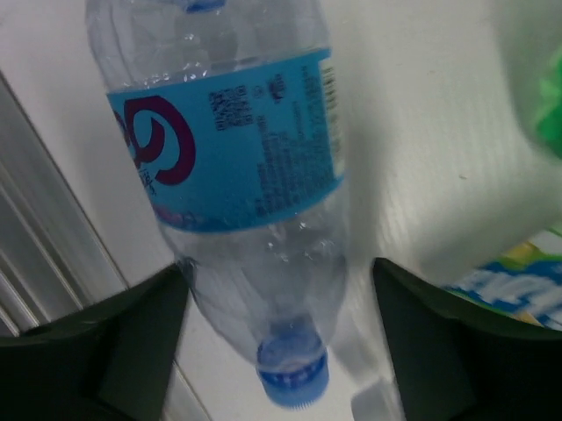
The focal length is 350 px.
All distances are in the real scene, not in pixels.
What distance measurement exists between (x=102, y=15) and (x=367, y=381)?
205mm

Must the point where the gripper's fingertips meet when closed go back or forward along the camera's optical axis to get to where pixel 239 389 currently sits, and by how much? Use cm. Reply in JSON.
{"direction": "forward", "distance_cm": 3.4}

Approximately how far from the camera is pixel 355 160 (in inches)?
5.79

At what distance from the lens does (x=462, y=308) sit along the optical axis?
0.088m

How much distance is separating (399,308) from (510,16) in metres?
0.119

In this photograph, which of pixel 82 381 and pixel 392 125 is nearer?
pixel 82 381

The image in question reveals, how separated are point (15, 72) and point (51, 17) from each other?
27 mm

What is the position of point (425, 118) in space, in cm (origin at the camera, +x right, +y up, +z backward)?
(5.8, 3.9, -14.2)

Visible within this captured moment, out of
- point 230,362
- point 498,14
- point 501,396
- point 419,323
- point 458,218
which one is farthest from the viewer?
point 230,362

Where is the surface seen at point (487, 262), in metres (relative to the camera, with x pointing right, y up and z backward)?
(0.093, -0.023, -0.158)

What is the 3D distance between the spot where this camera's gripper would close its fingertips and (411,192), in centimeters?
6.6

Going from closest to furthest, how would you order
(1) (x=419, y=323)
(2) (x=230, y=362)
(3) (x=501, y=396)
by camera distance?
(3) (x=501, y=396)
(1) (x=419, y=323)
(2) (x=230, y=362)

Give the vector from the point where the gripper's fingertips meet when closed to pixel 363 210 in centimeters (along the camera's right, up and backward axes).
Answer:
(3.7, 2.4, -0.5)

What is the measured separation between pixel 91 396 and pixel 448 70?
0.157 metres

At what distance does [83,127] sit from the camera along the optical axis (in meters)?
0.143

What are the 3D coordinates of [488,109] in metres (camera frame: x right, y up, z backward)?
(0.084, 0.043, -0.141)

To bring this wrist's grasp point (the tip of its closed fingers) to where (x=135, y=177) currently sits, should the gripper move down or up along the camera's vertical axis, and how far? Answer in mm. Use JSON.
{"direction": "up", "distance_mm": 39}

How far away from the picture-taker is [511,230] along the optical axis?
15.7 cm

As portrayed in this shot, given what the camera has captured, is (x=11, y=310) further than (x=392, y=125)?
Yes

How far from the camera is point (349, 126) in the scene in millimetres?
143

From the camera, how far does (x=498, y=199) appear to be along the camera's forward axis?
0.152 metres

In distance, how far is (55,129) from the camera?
143mm

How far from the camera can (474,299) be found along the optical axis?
0.448ft

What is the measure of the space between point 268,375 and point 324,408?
70mm

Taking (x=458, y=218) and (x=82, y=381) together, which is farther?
(x=458, y=218)

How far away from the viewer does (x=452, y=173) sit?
0.149 m

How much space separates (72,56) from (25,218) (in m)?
0.076
